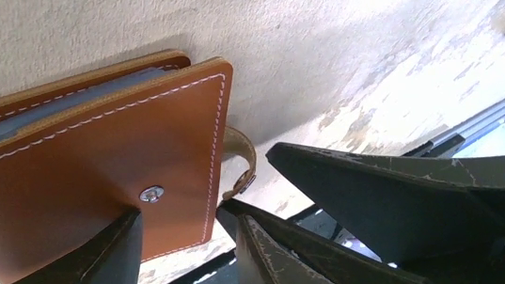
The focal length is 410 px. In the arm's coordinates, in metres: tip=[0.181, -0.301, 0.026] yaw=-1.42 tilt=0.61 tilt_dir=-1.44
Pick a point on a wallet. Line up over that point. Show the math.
Wallet: at (103, 143)
Going straight down, the gripper lands at: (178, 209)
Gap right in the picture ~ -0.020 m
Gap up in the picture ~ 0.048 m
Picture right, in the arm's axes = (cos(yaw), sin(yaw)) = (cos(-1.42), sin(-1.42)) = (0.150, -0.989)
Picture up, in the arm's axes = (-sin(yaw), cos(yaw)) = (0.989, 0.150)
Move = gap right * picture right + gap up * picture up = -0.020 * (0.150, -0.989) + 0.048 * (0.989, 0.150) = (0.044, 0.027) m
New position = tip + move = (0.181, -0.301) + (0.044, 0.027) = (0.225, -0.274) m
Distance to move = sqrt(0.044**2 + 0.027**2) = 0.052 m
Lined up before the move (within 0.02 m)? 0.052 >= 0.02, so no
